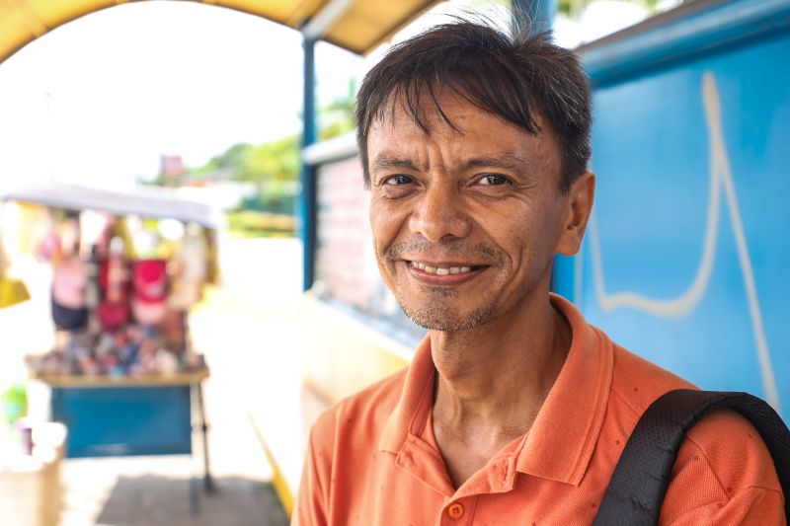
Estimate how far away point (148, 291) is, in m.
4.70
